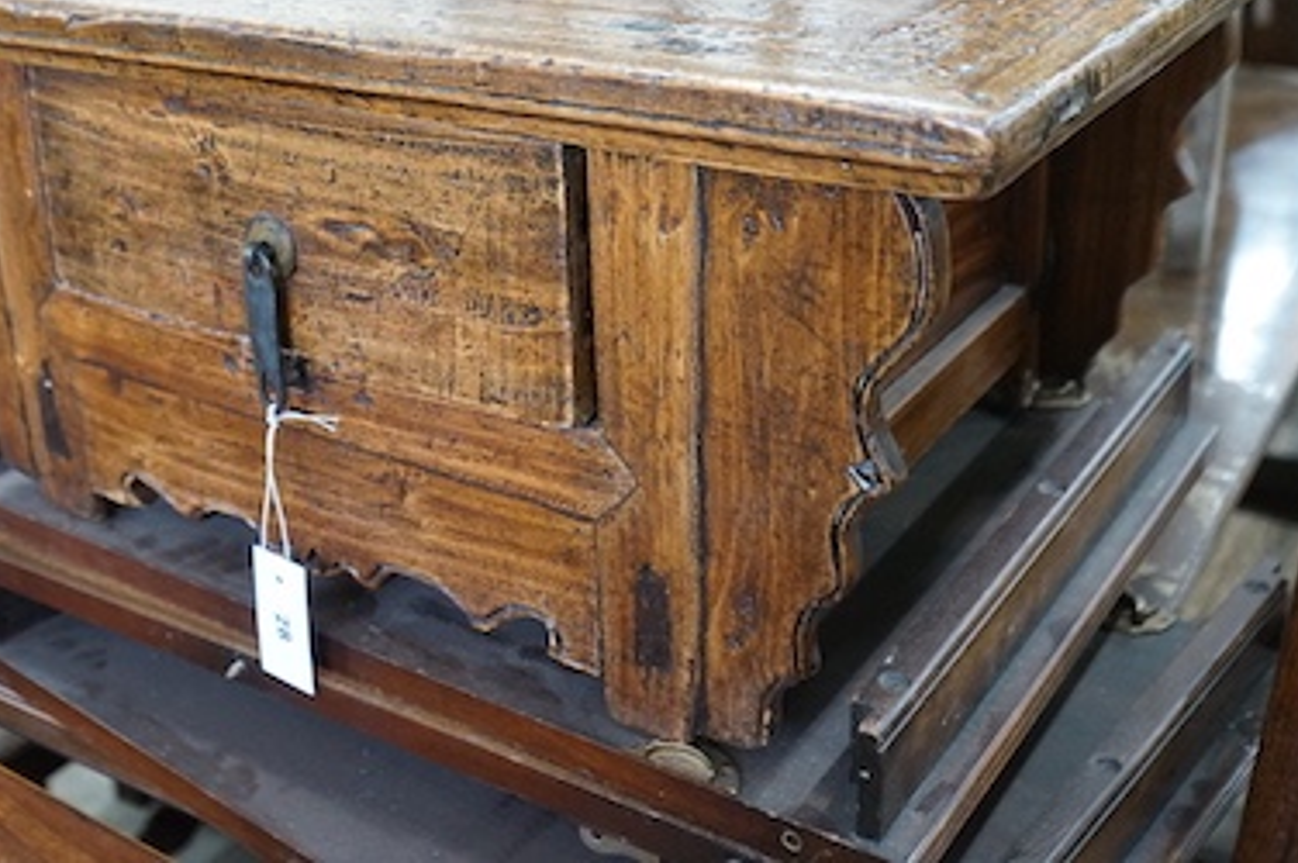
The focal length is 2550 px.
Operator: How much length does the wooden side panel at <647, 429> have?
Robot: 21.0 cm.
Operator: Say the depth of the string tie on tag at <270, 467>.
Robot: 104.8 cm.
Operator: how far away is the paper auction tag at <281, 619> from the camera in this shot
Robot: 106.6 cm.
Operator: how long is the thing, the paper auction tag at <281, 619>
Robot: 6.0 cm.
